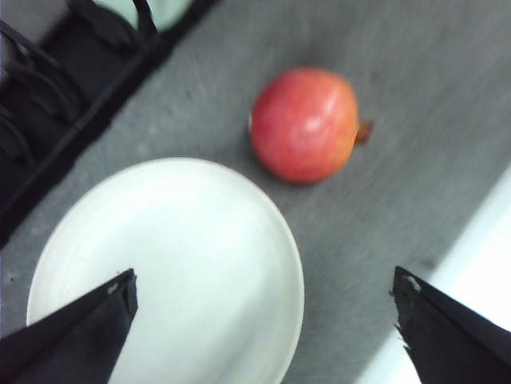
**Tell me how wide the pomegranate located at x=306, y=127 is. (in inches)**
Just about 3 inches.

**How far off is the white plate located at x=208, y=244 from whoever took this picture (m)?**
0.29 meters or so.

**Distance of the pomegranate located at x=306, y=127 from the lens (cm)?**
Roughly 24 centimeters.

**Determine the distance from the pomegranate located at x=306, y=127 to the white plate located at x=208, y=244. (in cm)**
roughly 12 centimeters

